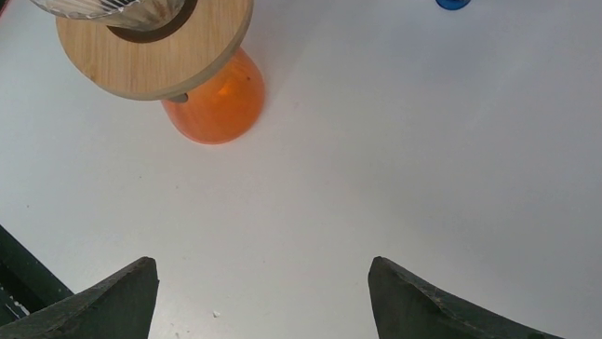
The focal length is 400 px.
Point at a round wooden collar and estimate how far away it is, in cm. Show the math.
Location: (153, 70)
Endpoints: (75, 64), (243, 37)
Apparent size = sqrt((243 - 75)^2 + (64 - 37)^2) = 170 px
True size: about 9.9 cm
Depth = focal length * true size / apparent size = 400 * 9.9 / 170 = 23.3 cm
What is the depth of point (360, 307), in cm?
32.5
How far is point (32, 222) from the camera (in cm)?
38.1
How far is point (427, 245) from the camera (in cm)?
32.3
